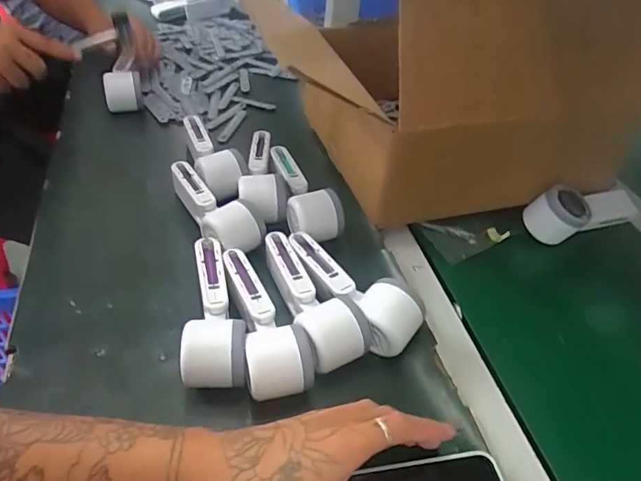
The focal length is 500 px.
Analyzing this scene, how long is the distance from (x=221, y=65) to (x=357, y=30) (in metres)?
0.326

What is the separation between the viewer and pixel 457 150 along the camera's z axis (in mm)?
620

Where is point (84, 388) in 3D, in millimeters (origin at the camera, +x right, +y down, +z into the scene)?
(-214, 134, 438)

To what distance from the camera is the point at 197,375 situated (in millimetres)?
422

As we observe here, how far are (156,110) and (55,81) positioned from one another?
18.0cm

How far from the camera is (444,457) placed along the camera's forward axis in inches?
16.21

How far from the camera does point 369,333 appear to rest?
1.516 feet

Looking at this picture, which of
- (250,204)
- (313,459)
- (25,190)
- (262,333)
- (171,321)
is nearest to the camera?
(313,459)

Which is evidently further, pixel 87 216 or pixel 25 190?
pixel 25 190

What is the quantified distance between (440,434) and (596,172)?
18.29 inches

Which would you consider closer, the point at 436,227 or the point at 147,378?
the point at 147,378

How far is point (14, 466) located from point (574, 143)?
26.53 inches

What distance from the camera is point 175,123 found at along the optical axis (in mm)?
758

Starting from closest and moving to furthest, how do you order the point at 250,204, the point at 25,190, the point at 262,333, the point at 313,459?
the point at 313,459, the point at 262,333, the point at 250,204, the point at 25,190

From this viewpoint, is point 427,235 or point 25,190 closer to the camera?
point 427,235

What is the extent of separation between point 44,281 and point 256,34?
0.682 meters

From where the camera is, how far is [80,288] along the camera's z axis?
1.691 ft

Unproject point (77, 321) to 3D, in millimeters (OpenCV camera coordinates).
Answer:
(-245, 81, 487)

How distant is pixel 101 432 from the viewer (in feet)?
1.119

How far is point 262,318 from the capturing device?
455mm

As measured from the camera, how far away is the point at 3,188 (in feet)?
2.591

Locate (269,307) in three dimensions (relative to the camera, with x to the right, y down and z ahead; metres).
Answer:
(-0.047, 0.062, 0.461)

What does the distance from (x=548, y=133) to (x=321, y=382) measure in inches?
16.69
